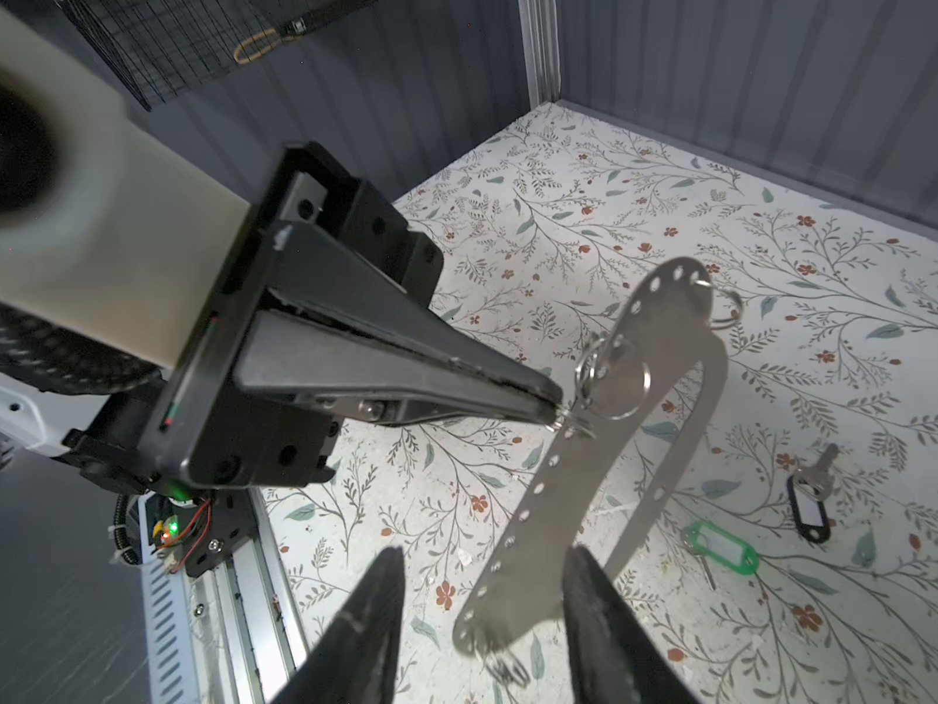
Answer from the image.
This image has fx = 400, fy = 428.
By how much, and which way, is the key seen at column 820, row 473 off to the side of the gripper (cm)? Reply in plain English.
Maybe 27.1 cm right.

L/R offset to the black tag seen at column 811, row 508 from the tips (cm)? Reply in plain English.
Looks like 25.7 cm right.

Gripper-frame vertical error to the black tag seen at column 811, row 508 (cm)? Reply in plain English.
You'd move 15.9 cm down.

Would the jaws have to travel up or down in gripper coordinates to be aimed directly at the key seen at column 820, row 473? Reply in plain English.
Move down.

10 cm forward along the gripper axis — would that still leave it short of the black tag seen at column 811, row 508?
Yes.

